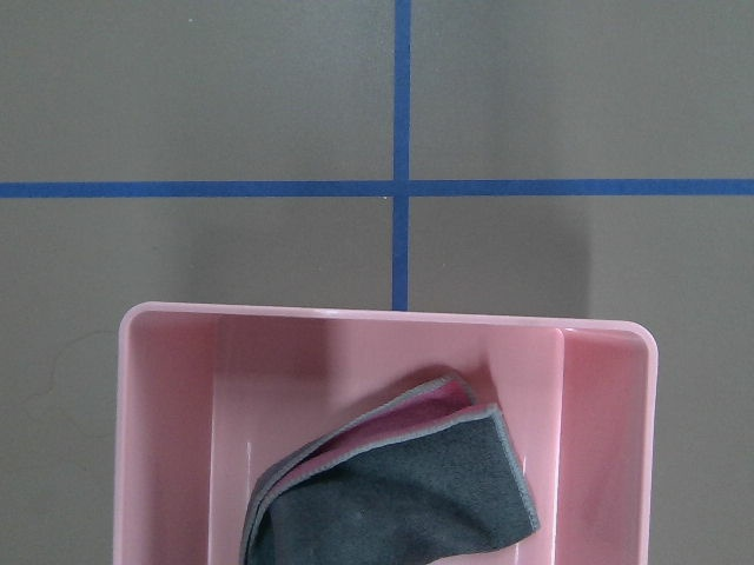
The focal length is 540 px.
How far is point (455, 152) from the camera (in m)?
0.348
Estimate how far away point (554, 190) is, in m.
0.346
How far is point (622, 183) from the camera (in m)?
0.344
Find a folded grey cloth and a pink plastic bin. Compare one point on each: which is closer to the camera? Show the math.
Folded grey cloth: pixel (401, 493), depth ~ 33.9 cm
Pink plastic bin: pixel (165, 436), depth ~ 29.4 cm
Depths: 29.4 < 33.9
Closer to the camera: pink plastic bin
